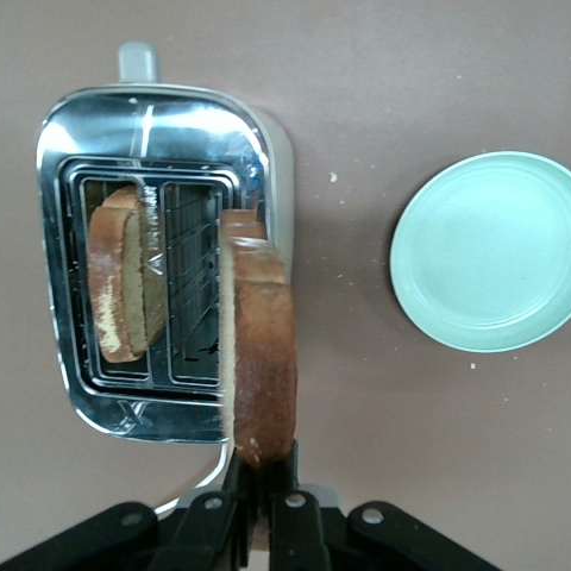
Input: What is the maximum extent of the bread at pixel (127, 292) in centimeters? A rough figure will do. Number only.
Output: 10
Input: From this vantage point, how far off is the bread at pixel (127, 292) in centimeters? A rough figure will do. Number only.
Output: 27
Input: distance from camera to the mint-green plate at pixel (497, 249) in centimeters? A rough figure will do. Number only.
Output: 46
